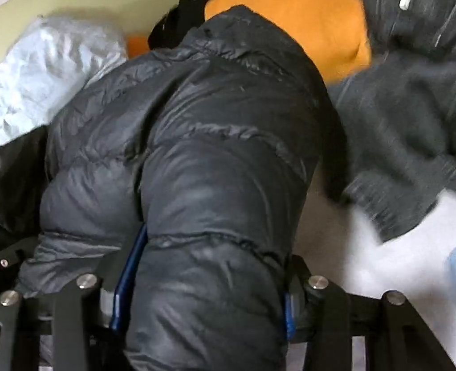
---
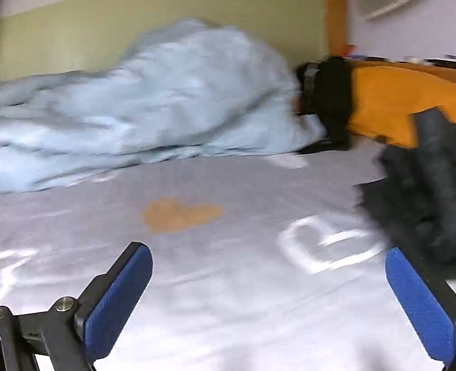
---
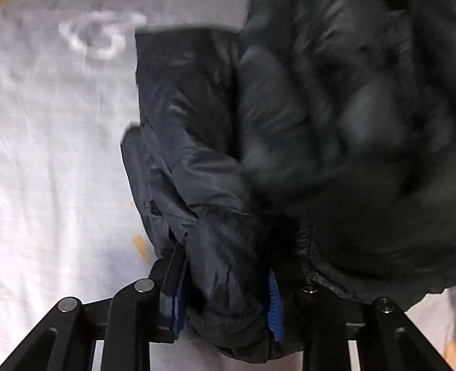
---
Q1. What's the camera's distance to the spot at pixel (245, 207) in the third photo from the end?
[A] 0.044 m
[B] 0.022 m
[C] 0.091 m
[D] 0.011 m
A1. C

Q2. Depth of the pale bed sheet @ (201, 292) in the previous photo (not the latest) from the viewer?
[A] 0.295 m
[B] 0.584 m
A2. A

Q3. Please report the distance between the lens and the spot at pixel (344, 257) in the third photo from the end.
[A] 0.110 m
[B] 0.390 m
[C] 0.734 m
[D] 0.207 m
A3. D

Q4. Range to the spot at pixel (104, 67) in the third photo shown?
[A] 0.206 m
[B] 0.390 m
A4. A

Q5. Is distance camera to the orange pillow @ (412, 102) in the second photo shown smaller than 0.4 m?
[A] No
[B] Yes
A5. A

